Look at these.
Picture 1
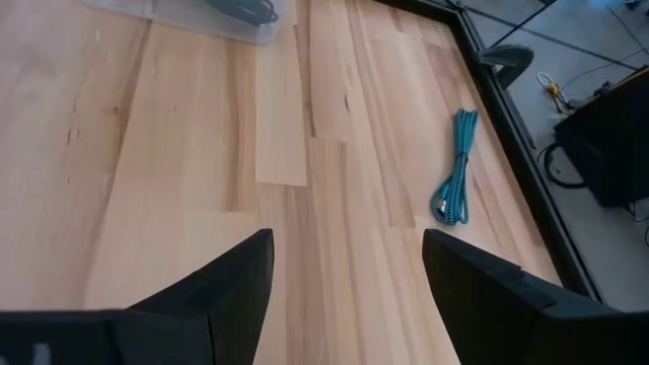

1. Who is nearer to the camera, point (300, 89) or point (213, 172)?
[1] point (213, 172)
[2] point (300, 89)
1
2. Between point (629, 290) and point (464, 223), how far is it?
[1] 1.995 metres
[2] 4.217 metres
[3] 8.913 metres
1
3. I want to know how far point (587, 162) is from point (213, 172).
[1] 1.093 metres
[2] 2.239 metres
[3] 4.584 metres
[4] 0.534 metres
2
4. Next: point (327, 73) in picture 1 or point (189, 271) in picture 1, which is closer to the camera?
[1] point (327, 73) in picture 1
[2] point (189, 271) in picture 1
2
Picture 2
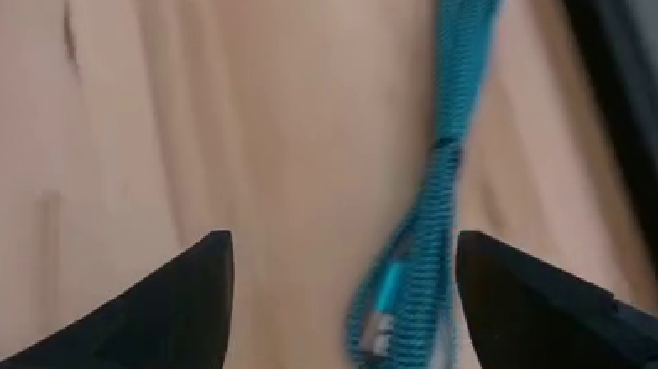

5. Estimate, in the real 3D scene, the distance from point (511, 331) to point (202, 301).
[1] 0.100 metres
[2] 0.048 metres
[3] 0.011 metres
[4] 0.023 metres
2
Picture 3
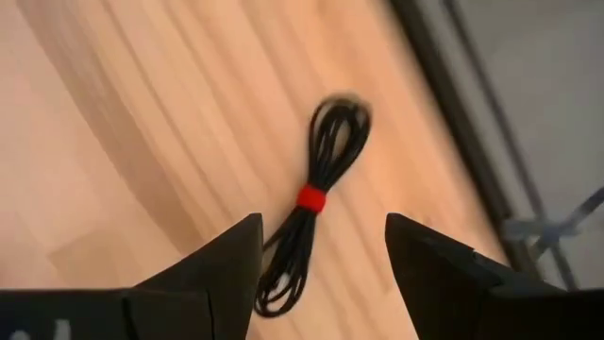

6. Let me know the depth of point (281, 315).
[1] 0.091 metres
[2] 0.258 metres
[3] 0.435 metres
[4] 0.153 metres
2
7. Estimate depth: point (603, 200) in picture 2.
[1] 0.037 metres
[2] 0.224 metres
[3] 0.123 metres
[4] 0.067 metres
2
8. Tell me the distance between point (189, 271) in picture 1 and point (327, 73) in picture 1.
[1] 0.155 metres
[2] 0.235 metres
2
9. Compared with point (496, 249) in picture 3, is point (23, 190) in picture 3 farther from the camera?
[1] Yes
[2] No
2
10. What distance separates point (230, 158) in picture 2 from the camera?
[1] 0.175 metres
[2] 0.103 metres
1
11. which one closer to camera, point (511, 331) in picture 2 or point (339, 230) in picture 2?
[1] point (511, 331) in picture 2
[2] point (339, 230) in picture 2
1
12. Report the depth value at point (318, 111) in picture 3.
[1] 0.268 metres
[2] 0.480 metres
1
